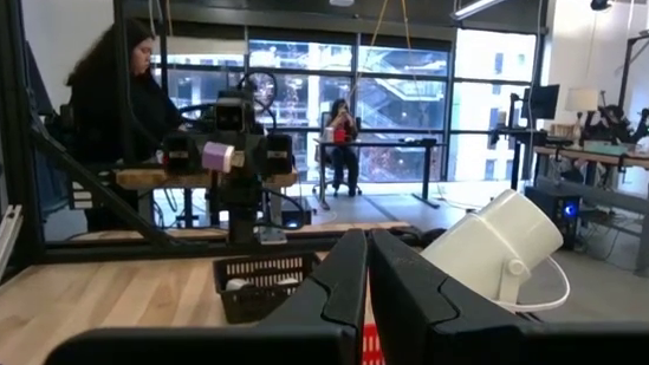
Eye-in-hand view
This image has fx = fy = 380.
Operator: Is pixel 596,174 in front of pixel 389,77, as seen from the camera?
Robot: yep
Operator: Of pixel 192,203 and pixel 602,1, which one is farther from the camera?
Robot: Pixel 602,1 sits farther back.
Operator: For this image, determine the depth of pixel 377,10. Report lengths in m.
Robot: I'd say 4.55 m.
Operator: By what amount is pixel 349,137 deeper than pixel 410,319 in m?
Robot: The gap is 4.04 m.
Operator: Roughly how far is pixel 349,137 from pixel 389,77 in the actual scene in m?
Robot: roughly 1.11 m
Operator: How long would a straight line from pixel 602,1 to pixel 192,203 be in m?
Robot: I get 5.24 m.
